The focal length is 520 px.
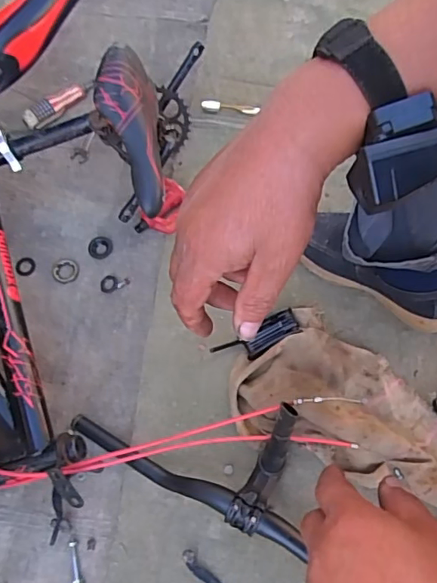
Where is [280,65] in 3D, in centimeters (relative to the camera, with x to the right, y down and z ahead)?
(11.0, -39.0, 95.1)

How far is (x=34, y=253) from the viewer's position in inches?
32.78

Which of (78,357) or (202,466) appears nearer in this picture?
(202,466)

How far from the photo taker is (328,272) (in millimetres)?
771

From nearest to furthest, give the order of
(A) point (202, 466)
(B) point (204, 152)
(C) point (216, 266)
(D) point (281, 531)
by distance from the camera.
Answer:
(C) point (216, 266), (D) point (281, 531), (A) point (202, 466), (B) point (204, 152)

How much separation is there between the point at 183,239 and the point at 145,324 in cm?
45.9

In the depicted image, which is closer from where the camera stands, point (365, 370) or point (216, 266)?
point (216, 266)

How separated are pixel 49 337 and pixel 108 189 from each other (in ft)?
0.849

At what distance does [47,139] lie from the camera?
0.773 m

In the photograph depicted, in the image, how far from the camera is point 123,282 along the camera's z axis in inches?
31.55

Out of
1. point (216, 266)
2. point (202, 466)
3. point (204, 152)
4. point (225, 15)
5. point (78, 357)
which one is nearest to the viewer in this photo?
point (216, 266)

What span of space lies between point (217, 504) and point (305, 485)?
0.402 feet

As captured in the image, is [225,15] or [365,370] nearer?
[365,370]

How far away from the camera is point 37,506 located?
2.244ft

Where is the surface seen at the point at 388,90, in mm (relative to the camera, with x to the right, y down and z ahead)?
(87, -102, 274)

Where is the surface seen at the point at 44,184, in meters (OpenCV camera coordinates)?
(-0.277, -0.167, 0.879)

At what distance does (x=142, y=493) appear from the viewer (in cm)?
68.1

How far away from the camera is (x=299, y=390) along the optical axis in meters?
0.681

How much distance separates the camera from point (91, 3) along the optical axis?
1035 millimetres

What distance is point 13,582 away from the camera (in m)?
0.649

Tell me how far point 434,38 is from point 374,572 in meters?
0.267

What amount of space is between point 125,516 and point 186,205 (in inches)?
19.63

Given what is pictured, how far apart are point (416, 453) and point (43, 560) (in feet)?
1.642
